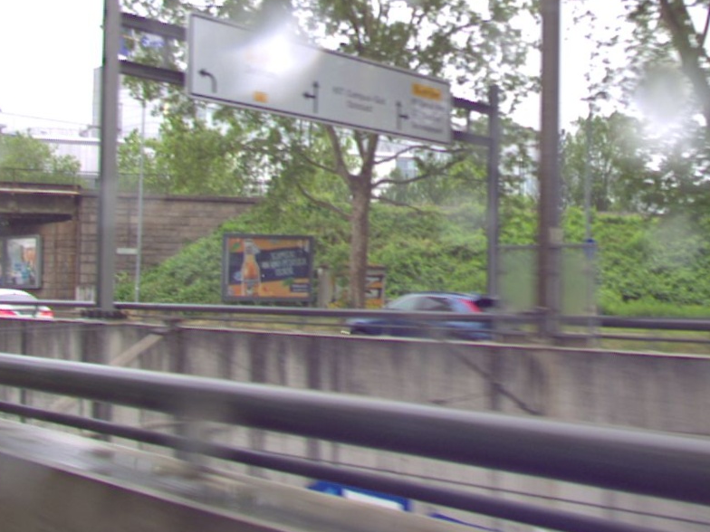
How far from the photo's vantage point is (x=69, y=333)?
20.0 meters

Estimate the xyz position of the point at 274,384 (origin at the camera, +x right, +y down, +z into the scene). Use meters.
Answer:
(-1.29, 1.91, 15.07)

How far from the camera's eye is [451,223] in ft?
165

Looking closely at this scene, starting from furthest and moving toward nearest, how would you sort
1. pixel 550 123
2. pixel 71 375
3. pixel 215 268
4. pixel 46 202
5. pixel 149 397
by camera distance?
1. pixel 46 202
2. pixel 215 268
3. pixel 71 375
4. pixel 149 397
5. pixel 550 123

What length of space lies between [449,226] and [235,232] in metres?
11.6

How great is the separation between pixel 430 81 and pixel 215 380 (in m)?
12.7

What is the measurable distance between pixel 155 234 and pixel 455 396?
39.0 metres

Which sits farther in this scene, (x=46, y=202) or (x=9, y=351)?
(x=46, y=202)

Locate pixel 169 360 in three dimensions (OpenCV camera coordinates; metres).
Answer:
(-3.42, 1.72, 17.25)

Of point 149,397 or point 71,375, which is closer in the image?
point 149,397

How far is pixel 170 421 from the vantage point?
1724cm

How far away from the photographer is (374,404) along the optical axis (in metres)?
13.4

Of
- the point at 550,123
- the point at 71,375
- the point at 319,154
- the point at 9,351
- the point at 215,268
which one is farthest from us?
the point at 215,268

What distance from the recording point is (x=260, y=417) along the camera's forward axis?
601 inches

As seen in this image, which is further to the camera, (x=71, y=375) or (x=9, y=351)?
(x=9, y=351)

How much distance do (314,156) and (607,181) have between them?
123ft

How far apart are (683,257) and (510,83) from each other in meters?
19.3

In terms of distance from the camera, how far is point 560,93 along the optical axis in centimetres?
1141

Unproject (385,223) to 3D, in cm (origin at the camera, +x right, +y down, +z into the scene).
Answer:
(171, -221, 4918)

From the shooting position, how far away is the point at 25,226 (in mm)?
54789

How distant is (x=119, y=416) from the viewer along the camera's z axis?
18536 mm

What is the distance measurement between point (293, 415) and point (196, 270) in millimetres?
29673

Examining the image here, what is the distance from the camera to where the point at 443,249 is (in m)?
47.3
